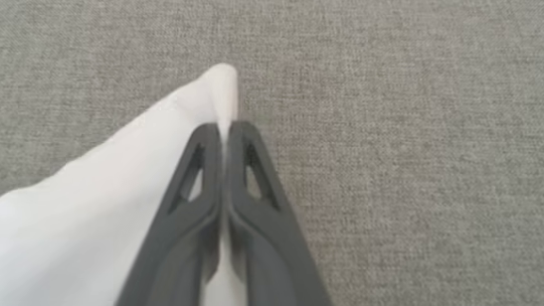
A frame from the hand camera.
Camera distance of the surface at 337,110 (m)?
0.139 meters, roughly.
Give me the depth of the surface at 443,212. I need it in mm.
It's roughly 128 millimeters from the lens.
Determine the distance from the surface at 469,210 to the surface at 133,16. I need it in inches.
Somewhere around 4.5 inches.
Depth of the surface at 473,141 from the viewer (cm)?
About 13.6 centimeters from the camera.
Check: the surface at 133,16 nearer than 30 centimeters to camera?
yes
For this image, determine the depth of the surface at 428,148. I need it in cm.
Its depth is about 13.5 centimeters.
